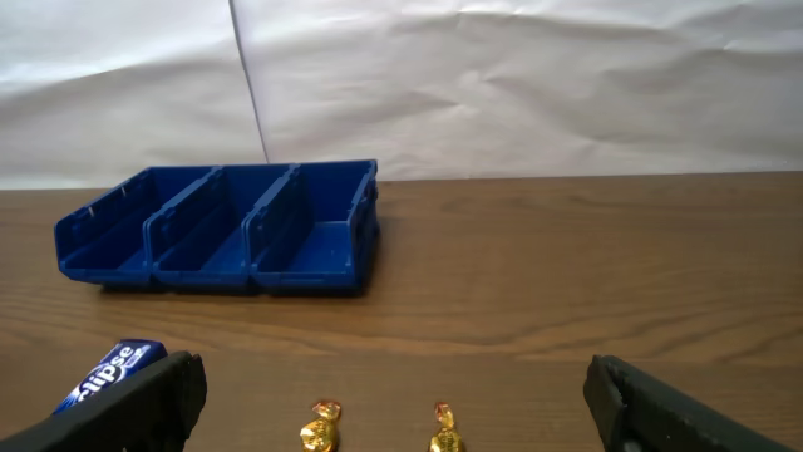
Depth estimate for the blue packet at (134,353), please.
Roughly 31.6 cm

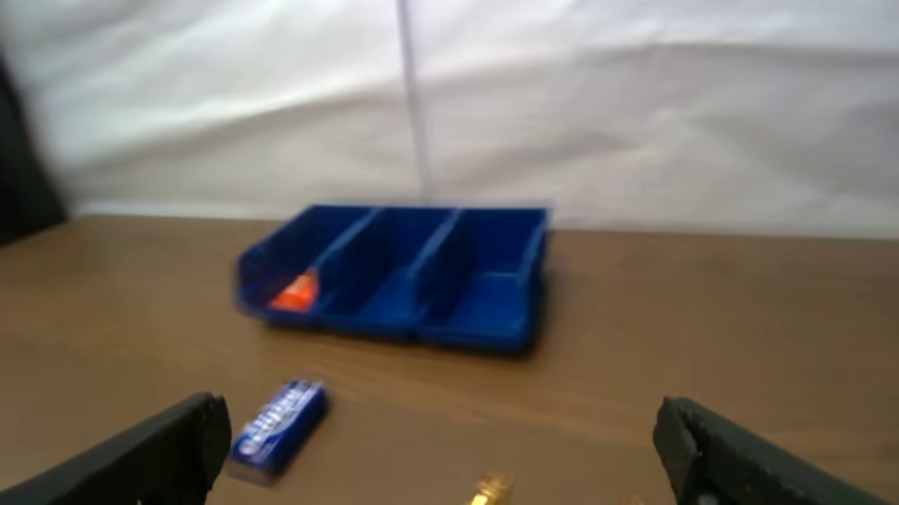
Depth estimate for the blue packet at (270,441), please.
Roughly 32.1 cm

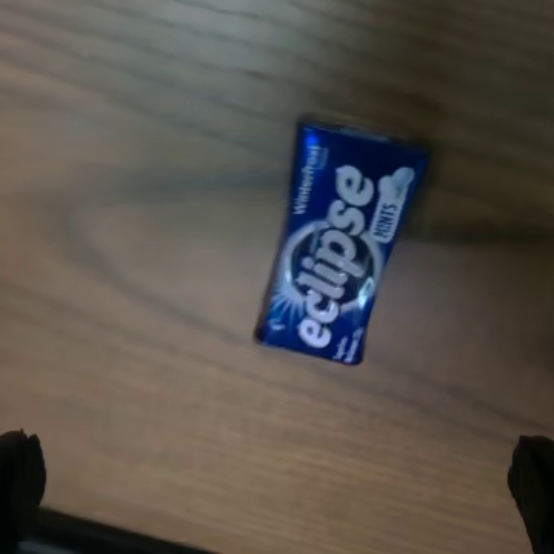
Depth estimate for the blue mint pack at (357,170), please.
Roughly 15.3 cm

